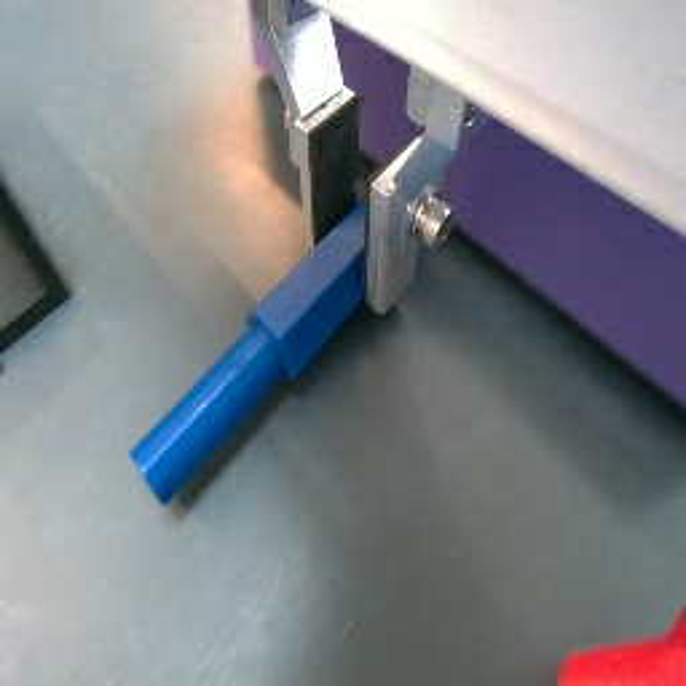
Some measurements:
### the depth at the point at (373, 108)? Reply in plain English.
0.168 m, roughly.

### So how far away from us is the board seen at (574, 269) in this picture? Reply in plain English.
About 0.138 m.

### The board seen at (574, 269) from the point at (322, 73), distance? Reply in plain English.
Best guess: 0.095 m.

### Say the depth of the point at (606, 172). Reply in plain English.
Roughly 0.060 m from the viewpoint.

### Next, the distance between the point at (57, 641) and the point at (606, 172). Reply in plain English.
Roughly 0.145 m in a straight line.

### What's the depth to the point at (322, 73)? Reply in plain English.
0.129 m, roughly.

